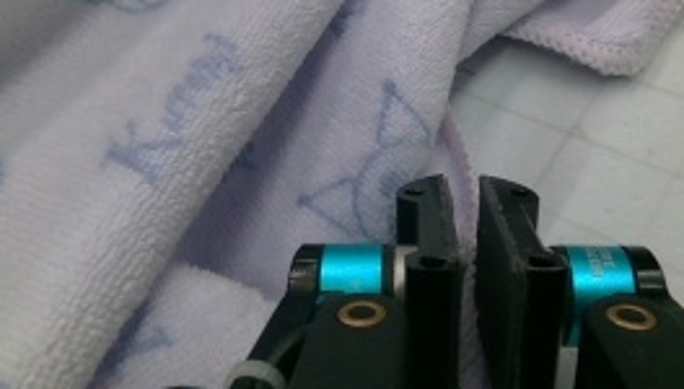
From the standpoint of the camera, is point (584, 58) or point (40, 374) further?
point (584, 58)

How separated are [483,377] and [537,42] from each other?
0.290 feet

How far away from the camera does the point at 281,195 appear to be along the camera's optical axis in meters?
0.099

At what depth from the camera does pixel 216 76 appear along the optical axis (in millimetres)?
100

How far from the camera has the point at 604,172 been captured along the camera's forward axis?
11.6cm

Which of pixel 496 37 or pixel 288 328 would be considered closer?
pixel 288 328

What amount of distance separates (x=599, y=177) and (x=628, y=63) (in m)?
0.032

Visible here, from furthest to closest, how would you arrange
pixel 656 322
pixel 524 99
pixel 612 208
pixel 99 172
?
pixel 524 99 > pixel 612 208 > pixel 99 172 > pixel 656 322

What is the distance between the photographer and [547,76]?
134 millimetres

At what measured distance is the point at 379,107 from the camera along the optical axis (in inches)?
4.25

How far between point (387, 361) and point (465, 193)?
53 mm

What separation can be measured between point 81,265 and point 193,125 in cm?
2.4

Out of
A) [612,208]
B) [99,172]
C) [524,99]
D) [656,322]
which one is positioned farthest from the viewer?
[524,99]

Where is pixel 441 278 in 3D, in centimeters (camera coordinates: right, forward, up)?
(1.3, 7.4, -1.1)

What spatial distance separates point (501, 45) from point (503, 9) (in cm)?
1.4

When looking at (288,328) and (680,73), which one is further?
(680,73)

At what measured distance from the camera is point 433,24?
0.389 ft

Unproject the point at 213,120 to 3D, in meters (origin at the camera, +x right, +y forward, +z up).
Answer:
(-0.019, 0.090, 0.011)

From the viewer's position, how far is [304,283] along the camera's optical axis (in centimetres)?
7.9

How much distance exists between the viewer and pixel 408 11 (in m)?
0.120

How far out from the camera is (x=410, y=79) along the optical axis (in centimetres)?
10.9

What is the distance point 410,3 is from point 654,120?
6.0cm

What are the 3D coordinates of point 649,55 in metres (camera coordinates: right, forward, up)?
(0.074, 0.127, 0.033)
